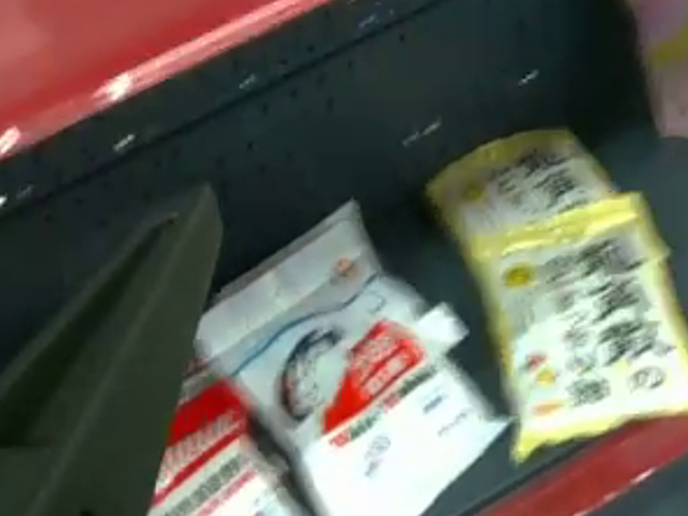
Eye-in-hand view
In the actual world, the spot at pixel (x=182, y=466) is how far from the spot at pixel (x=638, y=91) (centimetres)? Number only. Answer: 48.3
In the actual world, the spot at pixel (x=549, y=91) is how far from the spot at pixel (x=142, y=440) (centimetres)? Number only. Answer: 62.8
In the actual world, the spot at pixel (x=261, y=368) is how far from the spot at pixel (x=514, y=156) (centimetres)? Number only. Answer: 27.9
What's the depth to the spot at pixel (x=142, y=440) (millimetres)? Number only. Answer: 102
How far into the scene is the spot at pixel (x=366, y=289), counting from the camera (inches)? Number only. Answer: 22.7
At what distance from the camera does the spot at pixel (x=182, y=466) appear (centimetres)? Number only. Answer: 54.4
